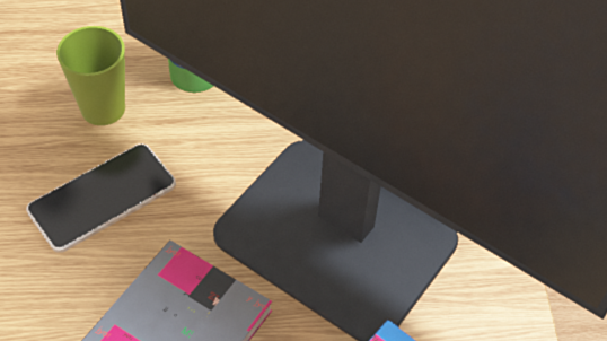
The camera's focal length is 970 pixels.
the phone located at (100,197) distance to camera: 103.3 cm
camera range to the monitor located at (425,85): 75.5 cm
Distance (the monitor located at (425,85), the phone located at (100,197)): 42.7 cm
further back: point (236,228) or point (398,78): point (236,228)
depth to point (175,72): 111.4 cm
viewer distance to point (397,297): 97.1 cm
point (311,152) depth from viewpoint: 107.3 cm
lens-to-point (167,326) distance: 93.3 cm
